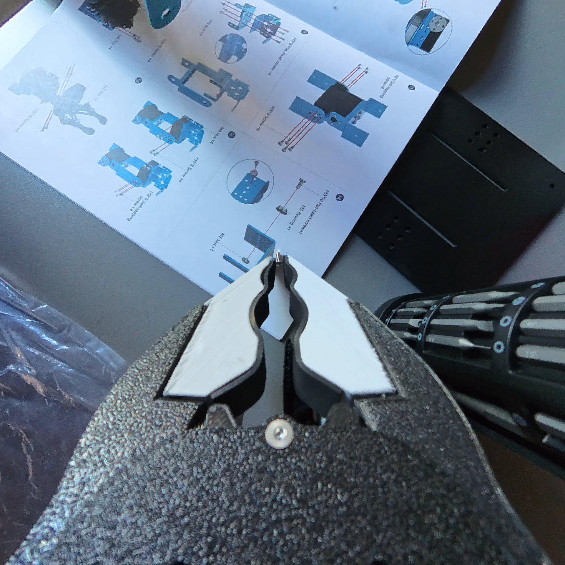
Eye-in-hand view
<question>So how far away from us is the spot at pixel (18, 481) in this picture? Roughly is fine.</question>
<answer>14 cm.</answer>
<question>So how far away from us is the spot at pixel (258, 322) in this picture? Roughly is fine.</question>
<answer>10 cm.</answer>
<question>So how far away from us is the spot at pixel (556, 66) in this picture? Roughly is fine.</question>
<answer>18 cm.</answer>
